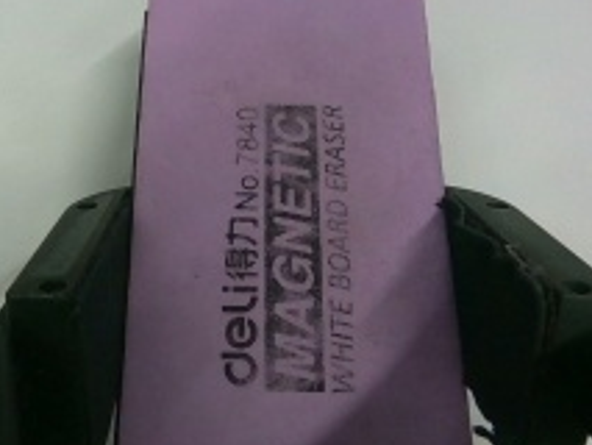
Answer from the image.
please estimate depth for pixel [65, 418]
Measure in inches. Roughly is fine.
3 inches.

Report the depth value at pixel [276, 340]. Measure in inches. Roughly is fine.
3 inches.

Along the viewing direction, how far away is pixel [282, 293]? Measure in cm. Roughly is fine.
8 centimetres.

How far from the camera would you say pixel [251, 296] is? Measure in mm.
84 millimetres.

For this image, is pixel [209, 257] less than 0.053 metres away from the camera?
No.

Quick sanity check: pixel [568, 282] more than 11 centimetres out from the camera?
No.

